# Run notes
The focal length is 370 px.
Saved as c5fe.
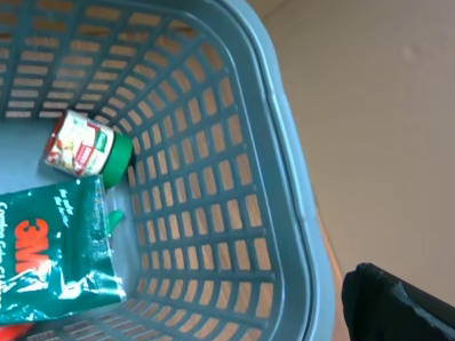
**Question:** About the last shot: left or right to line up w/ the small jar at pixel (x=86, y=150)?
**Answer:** left

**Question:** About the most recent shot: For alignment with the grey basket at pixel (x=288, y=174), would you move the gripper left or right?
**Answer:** right

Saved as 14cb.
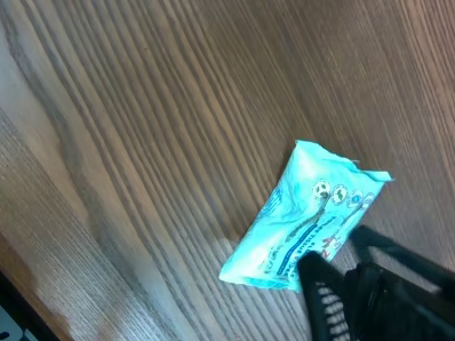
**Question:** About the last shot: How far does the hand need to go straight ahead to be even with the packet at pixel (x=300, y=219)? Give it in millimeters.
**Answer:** 135mm

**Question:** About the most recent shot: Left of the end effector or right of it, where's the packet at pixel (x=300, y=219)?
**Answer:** right

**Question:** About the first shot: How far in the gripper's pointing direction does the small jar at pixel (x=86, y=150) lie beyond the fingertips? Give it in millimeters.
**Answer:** 280mm

